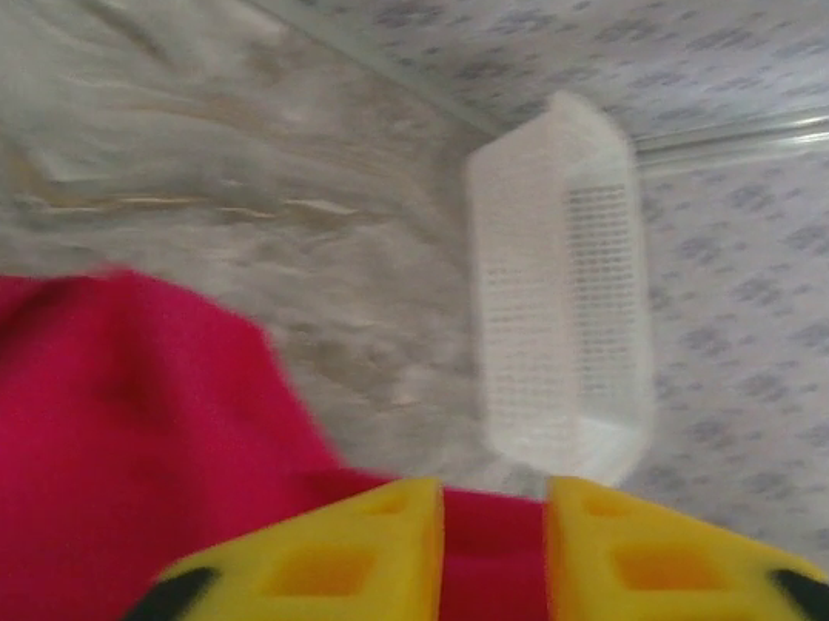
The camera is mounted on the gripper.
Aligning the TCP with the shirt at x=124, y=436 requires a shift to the left.
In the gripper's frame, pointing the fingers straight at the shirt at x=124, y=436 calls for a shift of 14 centimeters left and 8 centimeters down.
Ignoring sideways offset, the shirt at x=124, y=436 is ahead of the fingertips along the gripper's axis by 11 centimeters.
